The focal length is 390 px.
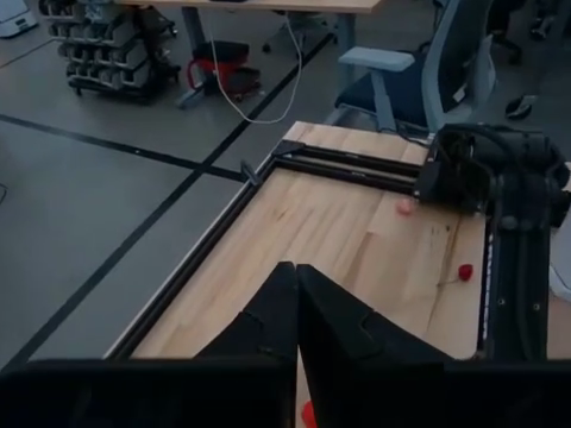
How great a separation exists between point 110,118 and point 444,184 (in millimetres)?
3060

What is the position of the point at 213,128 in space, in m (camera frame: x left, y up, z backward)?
(0.536, 0.628, -2.826)

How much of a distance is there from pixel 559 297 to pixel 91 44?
11.802 ft

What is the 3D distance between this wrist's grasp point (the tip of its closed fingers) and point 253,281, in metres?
0.571

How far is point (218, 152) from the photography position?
8.456 feet

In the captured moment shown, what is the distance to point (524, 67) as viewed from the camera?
112.37 inches

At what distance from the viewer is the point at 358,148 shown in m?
0.906

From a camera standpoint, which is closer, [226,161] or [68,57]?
[226,161]

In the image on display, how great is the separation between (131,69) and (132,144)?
2.785ft

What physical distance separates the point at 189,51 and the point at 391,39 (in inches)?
76.45

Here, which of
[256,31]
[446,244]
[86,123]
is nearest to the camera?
[446,244]

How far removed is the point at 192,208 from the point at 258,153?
620 mm

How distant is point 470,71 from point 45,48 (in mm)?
5017

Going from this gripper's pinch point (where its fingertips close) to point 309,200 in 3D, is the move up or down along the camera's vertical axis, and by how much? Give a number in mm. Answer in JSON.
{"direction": "up", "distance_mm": 48}

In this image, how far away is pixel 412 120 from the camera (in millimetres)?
1426

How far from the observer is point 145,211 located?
2.187 meters

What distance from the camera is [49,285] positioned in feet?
6.028

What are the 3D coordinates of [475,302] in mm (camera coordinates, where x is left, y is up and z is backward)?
(-286, -134, -598)

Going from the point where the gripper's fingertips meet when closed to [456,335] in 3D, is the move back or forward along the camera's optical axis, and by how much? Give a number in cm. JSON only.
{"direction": "forward", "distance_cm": 45.3}

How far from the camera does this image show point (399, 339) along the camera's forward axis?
0.065 metres

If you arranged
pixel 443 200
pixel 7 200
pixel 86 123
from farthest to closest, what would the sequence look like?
1. pixel 86 123
2. pixel 7 200
3. pixel 443 200

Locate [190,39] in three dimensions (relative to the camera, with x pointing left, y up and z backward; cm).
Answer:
(75.6, 138.7, -302.3)

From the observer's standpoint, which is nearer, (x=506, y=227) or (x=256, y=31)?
(x=506, y=227)

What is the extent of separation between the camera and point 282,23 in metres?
4.034

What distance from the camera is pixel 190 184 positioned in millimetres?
2330

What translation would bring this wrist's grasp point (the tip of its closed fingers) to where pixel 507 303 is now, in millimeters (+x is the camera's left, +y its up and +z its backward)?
(-170, -50, -200)

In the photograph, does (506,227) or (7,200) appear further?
(7,200)
